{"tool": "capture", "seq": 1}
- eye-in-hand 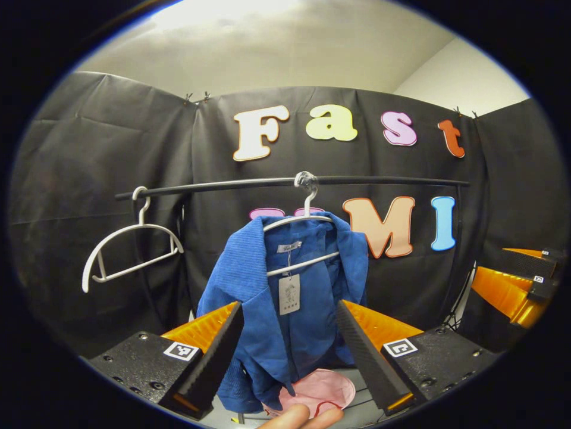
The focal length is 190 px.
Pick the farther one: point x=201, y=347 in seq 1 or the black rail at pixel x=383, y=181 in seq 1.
the black rail at pixel x=383, y=181 in seq 1
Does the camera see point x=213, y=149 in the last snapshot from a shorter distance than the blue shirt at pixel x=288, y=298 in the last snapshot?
nope
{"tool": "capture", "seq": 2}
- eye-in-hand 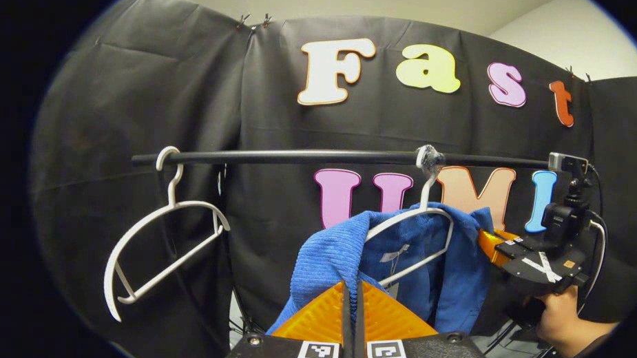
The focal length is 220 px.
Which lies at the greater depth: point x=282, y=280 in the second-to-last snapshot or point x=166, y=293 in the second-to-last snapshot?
point x=166, y=293 in the second-to-last snapshot
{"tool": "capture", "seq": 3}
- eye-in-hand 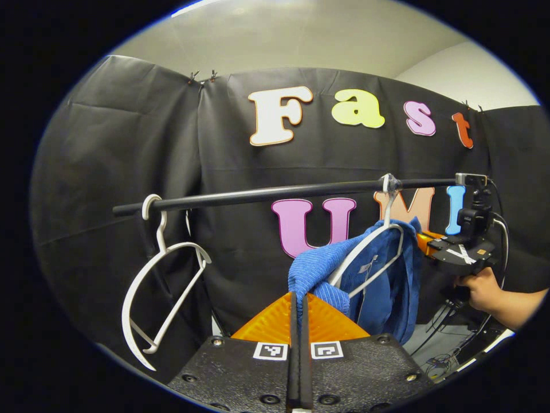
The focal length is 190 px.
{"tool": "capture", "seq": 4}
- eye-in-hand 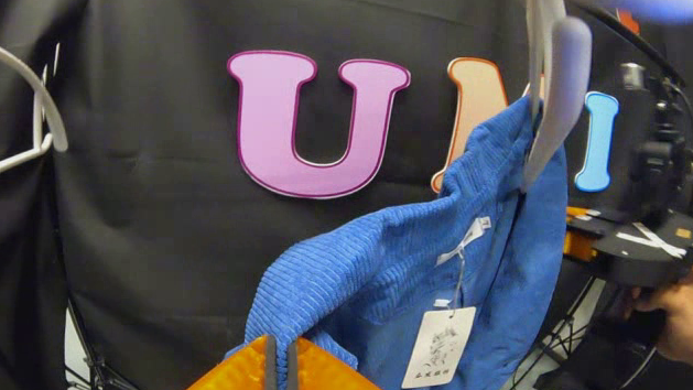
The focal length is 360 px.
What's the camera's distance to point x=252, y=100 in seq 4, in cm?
around 55.3 cm
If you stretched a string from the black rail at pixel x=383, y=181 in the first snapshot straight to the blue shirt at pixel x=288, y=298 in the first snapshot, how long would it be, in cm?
around 31.3 cm
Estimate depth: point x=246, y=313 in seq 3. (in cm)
around 72.0 cm
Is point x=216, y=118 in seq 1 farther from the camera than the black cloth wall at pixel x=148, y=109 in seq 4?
yep
